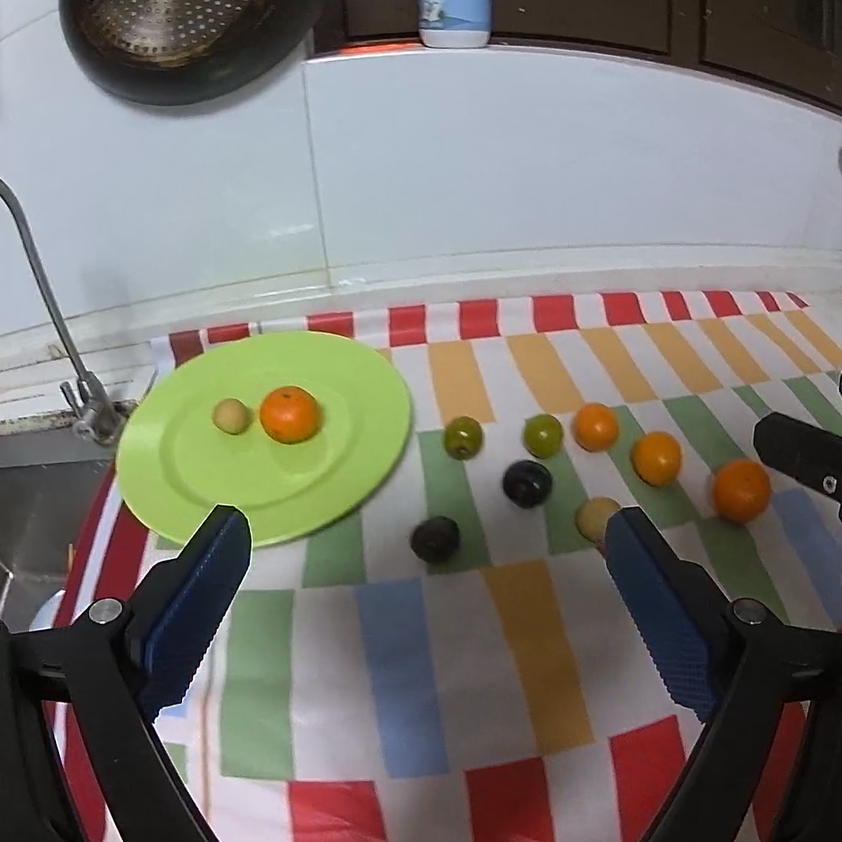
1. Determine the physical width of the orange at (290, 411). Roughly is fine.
approx. 4 centimetres
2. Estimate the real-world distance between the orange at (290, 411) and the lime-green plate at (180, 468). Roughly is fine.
approx. 9 centimetres
